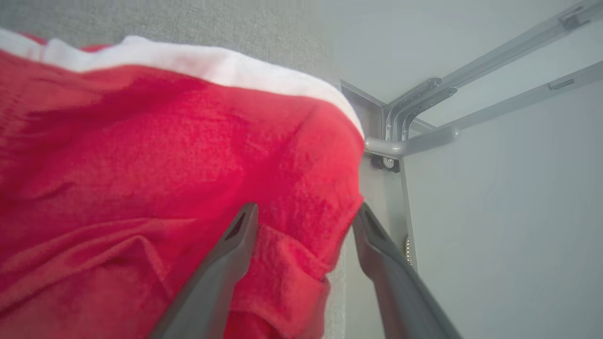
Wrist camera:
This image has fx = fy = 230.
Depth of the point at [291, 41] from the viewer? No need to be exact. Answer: 22 centimetres
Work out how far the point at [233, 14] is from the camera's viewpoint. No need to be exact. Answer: 18 centimetres
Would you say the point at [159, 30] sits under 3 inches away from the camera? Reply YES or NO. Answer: NO
